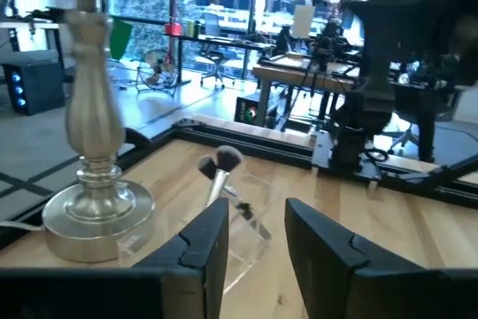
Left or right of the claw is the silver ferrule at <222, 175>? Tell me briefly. Should be left.
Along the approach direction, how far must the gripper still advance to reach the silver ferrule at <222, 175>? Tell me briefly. 7.5 inches ahead.
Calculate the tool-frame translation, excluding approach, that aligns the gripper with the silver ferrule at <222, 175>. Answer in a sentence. Shift 0.9 inches to the left and 2.5 inches down.
